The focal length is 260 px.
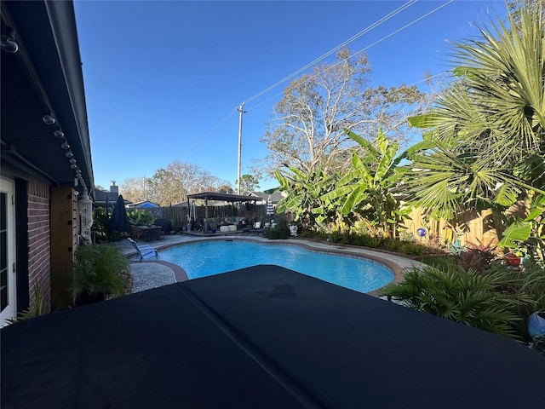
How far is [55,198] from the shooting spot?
4898 mm

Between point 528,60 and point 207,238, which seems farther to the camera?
point 207,238

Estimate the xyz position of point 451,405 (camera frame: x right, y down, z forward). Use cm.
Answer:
(60, 67, 86)

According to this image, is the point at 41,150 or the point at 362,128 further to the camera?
the point at 362,128

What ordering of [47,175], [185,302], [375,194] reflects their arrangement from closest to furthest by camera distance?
[185,302], [47,175], [375,194]

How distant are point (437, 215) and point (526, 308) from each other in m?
4.80

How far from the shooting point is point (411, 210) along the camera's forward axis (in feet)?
31.2

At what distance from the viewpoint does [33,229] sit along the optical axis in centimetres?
353

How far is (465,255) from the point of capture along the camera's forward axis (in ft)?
17.2

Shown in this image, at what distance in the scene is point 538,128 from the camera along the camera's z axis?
13.6ft

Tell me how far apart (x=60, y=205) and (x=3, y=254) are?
2510mm

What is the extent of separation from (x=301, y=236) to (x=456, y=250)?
25.4 feet

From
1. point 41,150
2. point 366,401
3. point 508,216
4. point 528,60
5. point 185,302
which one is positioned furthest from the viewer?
point 508,216

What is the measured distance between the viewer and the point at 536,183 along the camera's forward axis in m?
5.13

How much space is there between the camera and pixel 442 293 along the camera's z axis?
3223 millimetres

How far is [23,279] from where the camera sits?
10.5 ft

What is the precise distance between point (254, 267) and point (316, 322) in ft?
5.09

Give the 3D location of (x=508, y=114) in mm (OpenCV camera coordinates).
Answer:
(3725, -1416, 4047)

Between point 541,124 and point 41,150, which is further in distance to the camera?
point 541,124

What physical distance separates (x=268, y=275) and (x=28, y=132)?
243 cm

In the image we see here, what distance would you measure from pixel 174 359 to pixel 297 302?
98cm

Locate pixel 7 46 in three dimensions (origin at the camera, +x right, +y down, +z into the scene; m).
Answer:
(-1.04, -0.62, 1.01)

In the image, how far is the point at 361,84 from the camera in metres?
20.3
